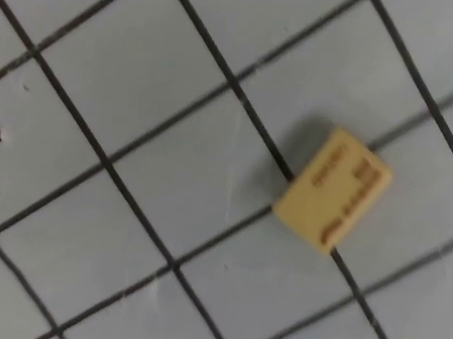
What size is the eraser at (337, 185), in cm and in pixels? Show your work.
Real span ≈ 3.6 cm
Endpoints: (297, 234), (368, 149)
Span in the image = √((368 − 297)² + (234 − 149)²) = 111 px
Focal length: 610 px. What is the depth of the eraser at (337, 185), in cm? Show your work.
Depth = focal length × real span ÷ span in the image = 610 × 3.6 ÷ 111 = 19.8 cm
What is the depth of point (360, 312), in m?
0.221
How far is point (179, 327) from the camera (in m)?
0.225
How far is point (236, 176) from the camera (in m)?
0.209
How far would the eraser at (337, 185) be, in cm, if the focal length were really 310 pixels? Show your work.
Depth = focal length × real span ÷ span in the image = 310 × 3.6 ÷ 111 = 10.1 cm
